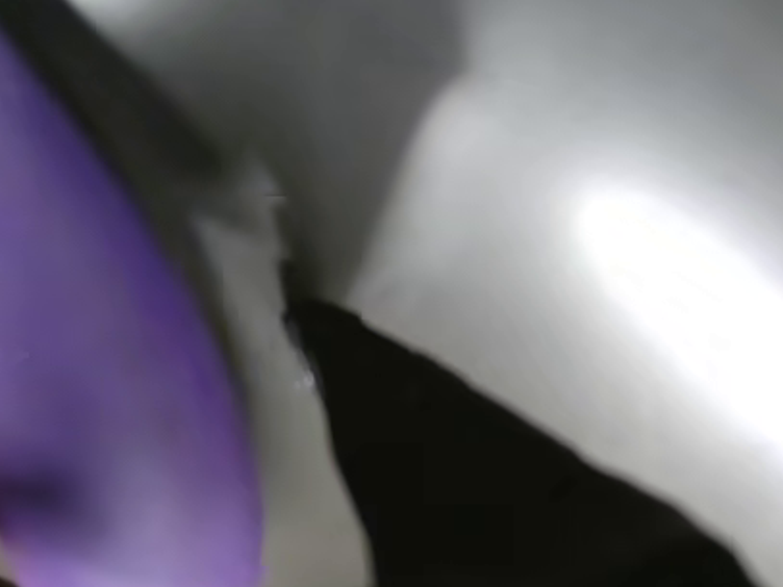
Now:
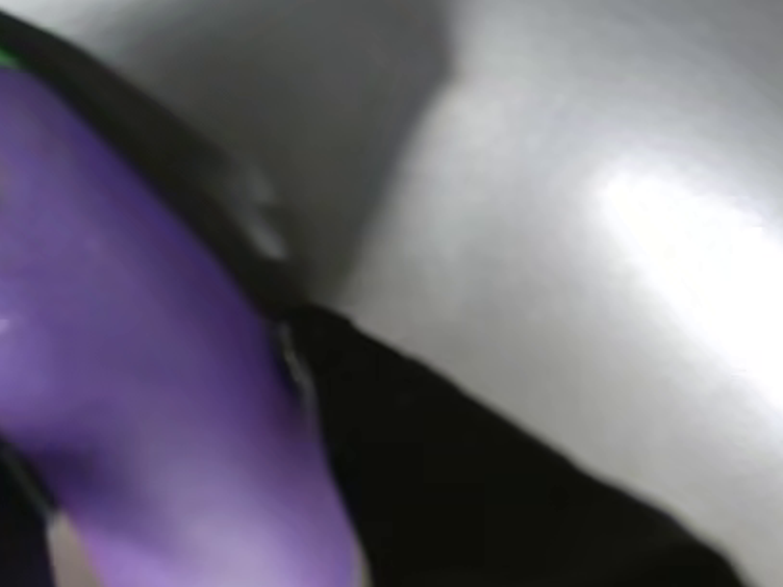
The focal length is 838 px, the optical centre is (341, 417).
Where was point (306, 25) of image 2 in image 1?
out of view
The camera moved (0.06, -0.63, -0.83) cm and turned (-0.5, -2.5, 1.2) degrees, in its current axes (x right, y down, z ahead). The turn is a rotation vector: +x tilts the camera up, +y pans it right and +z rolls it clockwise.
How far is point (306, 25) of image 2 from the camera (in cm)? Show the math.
Match in image 1: out of view, so can't triangulate
Depth by eye ~ 9.4 cm
